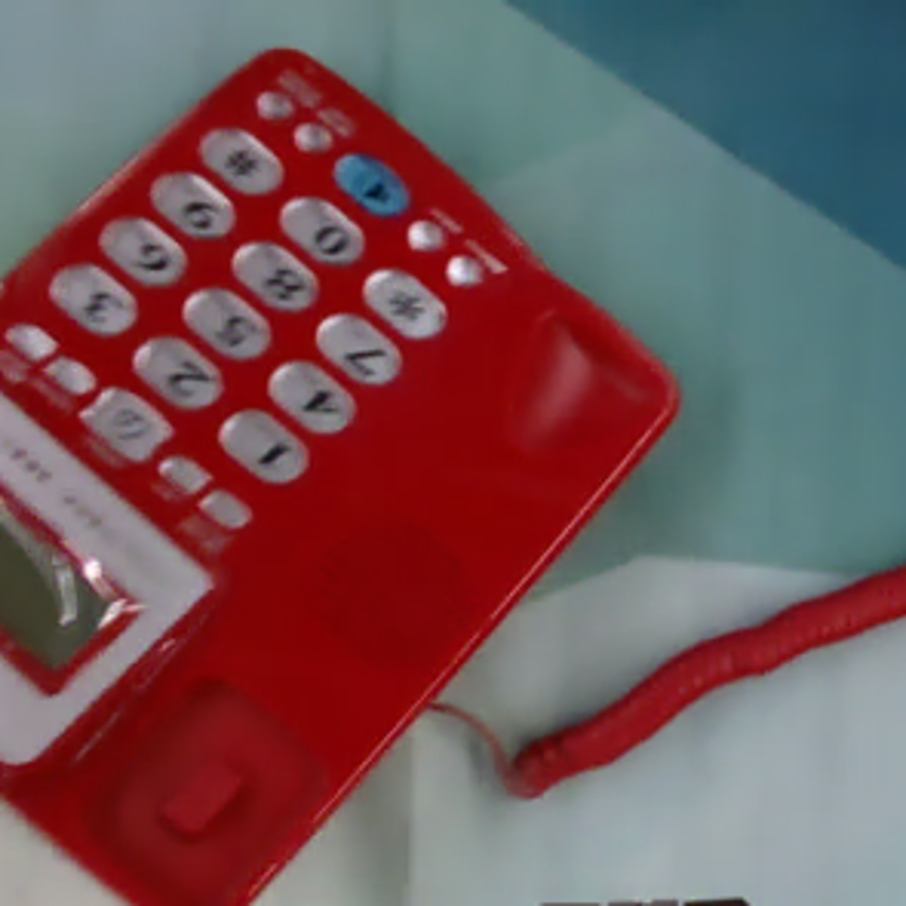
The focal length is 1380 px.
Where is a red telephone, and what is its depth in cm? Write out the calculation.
Location: (216, 486)
Edges: (4, 283), (440, 685)
Apparent size = √((440 − 4)² + (685 − 283)²) = 593 px
True size ≈ 15.9 cm
Depth = focal length × true size ÷ apparent size = 1380 × 15.9 ÷ 593 = 37.0 cm
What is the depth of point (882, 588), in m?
0.409
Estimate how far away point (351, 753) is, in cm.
37.0
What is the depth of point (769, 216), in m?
0.423
